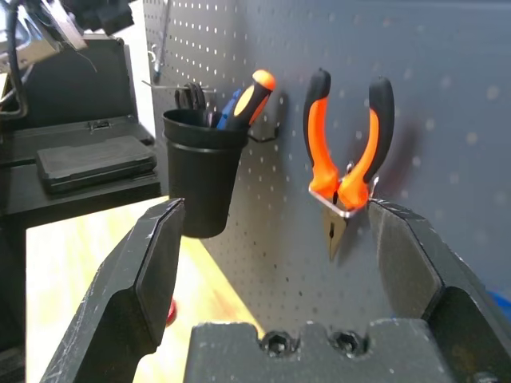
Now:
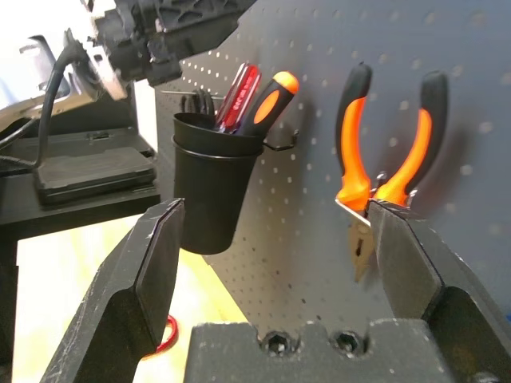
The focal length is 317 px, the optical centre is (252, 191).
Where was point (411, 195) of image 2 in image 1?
[374, 184]
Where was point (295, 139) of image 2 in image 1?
[277, 131]
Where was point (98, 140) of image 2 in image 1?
[99, 129]
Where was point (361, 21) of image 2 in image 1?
[330, 25]
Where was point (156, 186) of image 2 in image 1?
[157, 173]
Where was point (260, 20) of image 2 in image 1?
[244, 18]
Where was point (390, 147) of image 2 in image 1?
[357, 139]
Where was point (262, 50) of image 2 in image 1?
[246, 47]
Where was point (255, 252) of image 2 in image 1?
[247, 236]
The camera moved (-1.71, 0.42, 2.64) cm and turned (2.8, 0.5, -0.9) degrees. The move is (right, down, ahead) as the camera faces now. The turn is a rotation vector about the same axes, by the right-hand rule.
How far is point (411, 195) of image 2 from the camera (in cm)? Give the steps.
In image 1: (374, 184)
Lens distortion: small
Without the rotation = (374, 184) rotated by (-2.8, -0.5, 0.9) degrees = (371, 201)
Shift in x = 371 - 411 = -40 px
Pixels from centre = 371 - 252 = 119 px
Depth = (focal length × move right - pixels from centre × move ahead) / shift = (317 × (-1.71) - 119 × 2.64) / (-40) = (-542.07 - 314.16) / (-40) = -856.23 / (-40) = 21.4 cm
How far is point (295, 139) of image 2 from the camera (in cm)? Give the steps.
In image 1: (277, 131)
Lens distortion: small
Without the rotation = (277, 131) rotated by (-2.8, -0.5, 0.9) degrees = (275, 147)
Shift in x = 275 - 295 = -20 px
Pixels from centre = 275 - 252 = 23 px
Depth = (focal length × move right - pixels from centre × move ahead) / shift = (317 × (-1.71) - 23 × 2.64) / (-20) = (-542.07 - 60.72) / (-20) = -602.79 / (-20) = 30.1 cm
